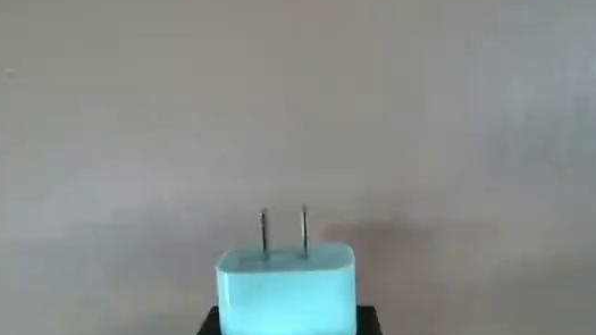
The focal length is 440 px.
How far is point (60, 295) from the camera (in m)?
0.215
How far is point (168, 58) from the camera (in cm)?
20.8
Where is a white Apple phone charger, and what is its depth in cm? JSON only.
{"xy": [286, 320], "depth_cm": 12.7}
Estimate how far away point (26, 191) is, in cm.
21.9
